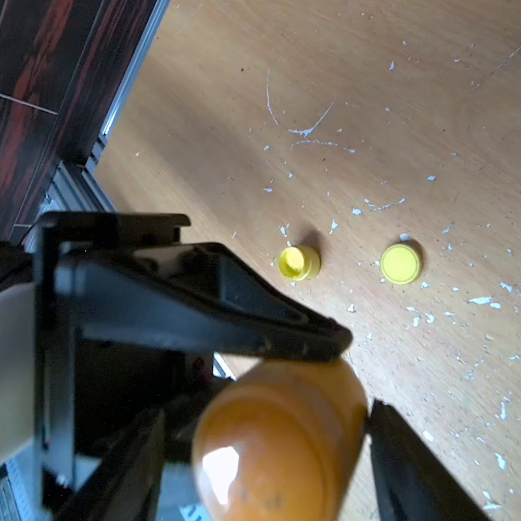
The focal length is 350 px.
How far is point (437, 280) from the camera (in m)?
0.29
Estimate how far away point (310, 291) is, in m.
0.36
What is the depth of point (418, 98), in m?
0.31
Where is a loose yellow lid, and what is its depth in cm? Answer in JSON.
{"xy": [399, 264], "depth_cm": 30.1}
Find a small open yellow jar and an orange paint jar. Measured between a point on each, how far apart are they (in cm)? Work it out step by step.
Small open yellow jar: at (299, 262), depth ≈ 33.9 cm
Orange paint jar: at (278, 453), depth ≈ 7.1 cm
Gap across the image ≈ 3.8 cm
Depth gap = 33.9 - 7.1 = 26.8 cm
Straight-line distance = √(gap across the image² + depth gap²) = √(3.8² + 26.8²) = 27.1 cm
